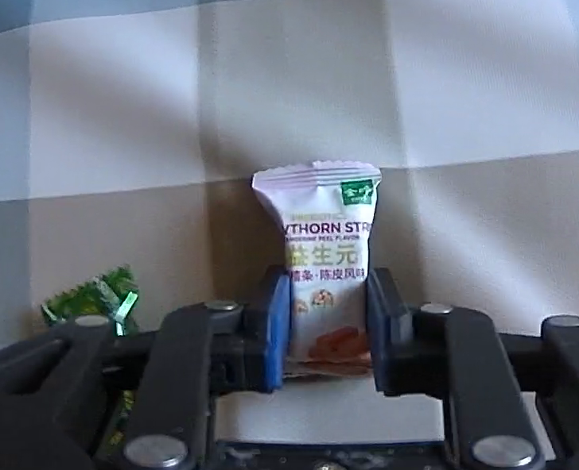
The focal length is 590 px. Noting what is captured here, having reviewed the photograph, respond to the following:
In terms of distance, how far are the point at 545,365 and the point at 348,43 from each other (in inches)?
5.11

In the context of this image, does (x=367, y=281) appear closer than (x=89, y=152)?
Yes

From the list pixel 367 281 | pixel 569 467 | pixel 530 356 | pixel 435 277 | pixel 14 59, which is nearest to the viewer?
pixel 569 467

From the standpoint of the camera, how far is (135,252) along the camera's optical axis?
0.602 ft

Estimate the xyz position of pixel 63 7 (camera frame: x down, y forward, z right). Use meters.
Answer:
(-0.080, 0.194, -0.085)

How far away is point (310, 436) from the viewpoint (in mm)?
172

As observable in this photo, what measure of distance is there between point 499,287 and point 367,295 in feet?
0.191

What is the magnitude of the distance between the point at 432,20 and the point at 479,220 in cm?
6.8

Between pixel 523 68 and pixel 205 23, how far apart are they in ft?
0.353

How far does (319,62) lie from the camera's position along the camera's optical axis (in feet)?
0.604

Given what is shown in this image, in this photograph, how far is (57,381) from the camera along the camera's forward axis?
75 millimetres

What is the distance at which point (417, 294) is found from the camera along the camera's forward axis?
0.172 m

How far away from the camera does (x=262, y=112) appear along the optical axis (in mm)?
183

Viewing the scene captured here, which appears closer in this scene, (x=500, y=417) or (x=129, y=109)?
(x=500, y=417)

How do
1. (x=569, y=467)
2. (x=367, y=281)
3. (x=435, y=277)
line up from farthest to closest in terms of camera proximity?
1. (x=435, y=277)
2. (x=367, y=281)
3. (x=569, y=467)

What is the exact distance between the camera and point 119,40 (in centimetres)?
19.1

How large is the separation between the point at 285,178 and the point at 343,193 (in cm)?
1.5

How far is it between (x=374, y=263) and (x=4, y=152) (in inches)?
5.21

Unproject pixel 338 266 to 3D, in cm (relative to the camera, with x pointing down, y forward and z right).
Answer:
(0.7, 13.8, 1.1)

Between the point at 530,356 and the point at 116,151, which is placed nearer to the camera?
the point at 530,356

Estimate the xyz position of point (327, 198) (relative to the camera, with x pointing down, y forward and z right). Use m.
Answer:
(-0.009, 0.142, 0.009)

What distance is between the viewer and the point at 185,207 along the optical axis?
0.601 feet

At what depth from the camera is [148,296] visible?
182 mm
